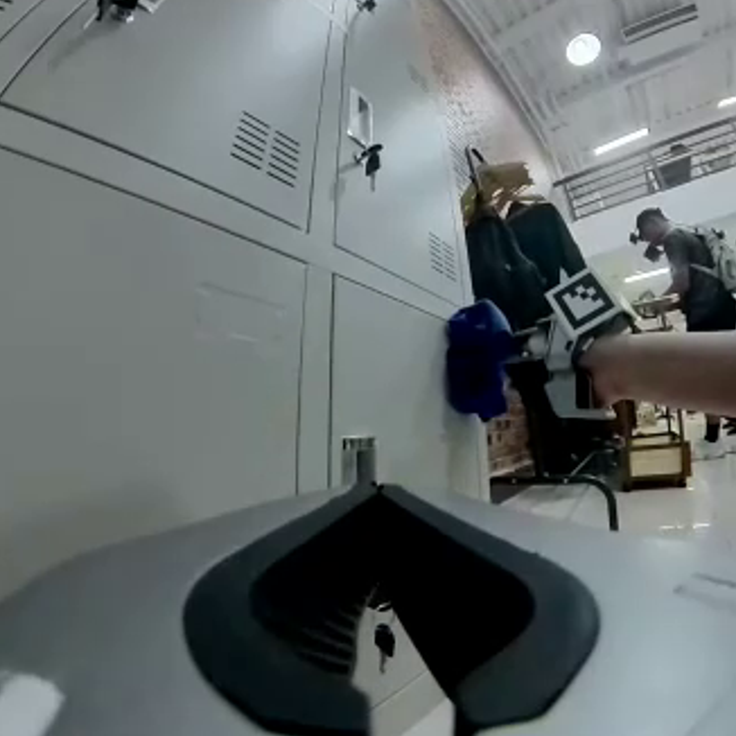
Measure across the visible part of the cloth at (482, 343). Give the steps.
Actual size ≈ 14.8 cm
Edge pixels: (482, 301), (482, 418)
Size in pixels = 418 − 301 = 117 px
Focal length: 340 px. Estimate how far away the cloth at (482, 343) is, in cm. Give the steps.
Depth = focal length × actual size / size in pixels = 340 × 14.8 / 117 = 43.0 cm
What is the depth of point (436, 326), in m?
0.426
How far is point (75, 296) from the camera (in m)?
0.152
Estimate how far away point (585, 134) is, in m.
3.854
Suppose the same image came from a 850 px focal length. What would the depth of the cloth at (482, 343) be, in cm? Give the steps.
Depth = focal length × actual size / size in pixels = 850 × 14.8 / 117 = 107.5 cm
